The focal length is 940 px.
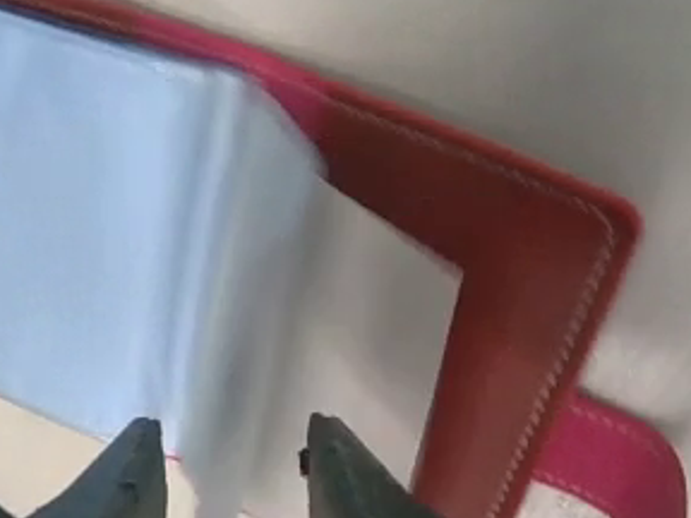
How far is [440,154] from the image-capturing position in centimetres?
17.0

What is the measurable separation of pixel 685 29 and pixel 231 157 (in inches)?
3.17

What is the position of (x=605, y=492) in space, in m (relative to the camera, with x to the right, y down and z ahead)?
(0.049, 0.044, 0.182)

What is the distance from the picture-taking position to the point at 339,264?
0.618ft

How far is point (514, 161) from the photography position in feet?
0.545

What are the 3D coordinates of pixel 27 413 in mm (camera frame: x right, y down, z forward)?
(-88, 42, 249)

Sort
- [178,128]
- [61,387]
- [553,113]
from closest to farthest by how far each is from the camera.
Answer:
[553,113] → [178,128] → [61,387]

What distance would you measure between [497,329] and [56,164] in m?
0.096

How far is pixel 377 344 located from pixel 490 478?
0.115 ft

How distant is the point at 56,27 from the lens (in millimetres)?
184

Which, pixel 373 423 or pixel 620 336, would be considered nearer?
pixel 620 336

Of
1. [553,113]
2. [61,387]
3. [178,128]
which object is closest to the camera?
[553,113]

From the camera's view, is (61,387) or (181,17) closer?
(181,17)

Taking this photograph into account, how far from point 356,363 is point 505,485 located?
0.038m

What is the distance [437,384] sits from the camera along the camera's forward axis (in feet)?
0.620

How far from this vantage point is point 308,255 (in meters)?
0.190

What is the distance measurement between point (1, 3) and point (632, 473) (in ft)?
0.507

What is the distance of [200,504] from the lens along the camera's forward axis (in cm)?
22.1

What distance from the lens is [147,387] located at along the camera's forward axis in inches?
8.28

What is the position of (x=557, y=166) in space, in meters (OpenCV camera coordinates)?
(0.035, -0.015, 0.164)

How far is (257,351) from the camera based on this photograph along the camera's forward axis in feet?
0.662

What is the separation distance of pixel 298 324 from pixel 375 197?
0.116ft
